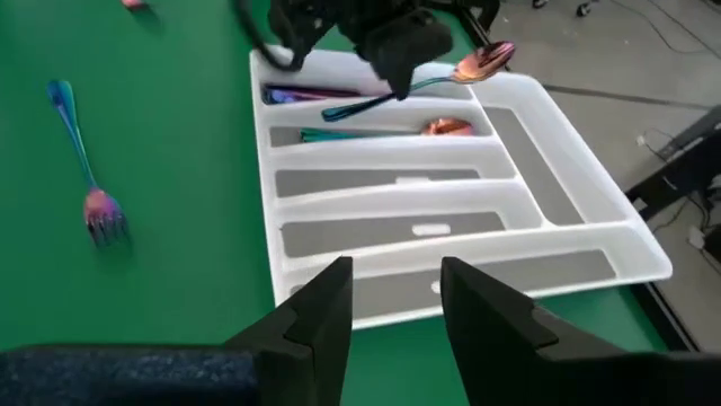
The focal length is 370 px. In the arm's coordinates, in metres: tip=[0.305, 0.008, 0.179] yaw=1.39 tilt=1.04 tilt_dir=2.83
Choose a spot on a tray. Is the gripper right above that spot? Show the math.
Tray: pixel (452, 214)
Going straight down, the gripper lands at: (321, 391)
Error right in the image ≈ 0.122 m
Error up in the image ≈ 0.171 m
Image right, in the arm's axes = (cos(yaw), sin(yaw)) = (cos(1.39), sin(1.39)) = (0.180, 0.984)
Image up, in the arm's axes = (-sin(yaw), cos(yaw)) = (-0.984, 0.180)
Move = error right × image right + error up × image up = 0.122 × (0.180, 0.984) + 0.171 × (-0.984, 0.180) = (-0.146, 0.151) m
New position = tip + move = (0.305, 0.008) + (-0.146, 0.151) = (0.159, 0.159) m
Length of the move = √((-0.146)² + 0.151²) = 0.210 m
Lined up (within 0.02 m)? 0.210 ≥ 0.02, so no
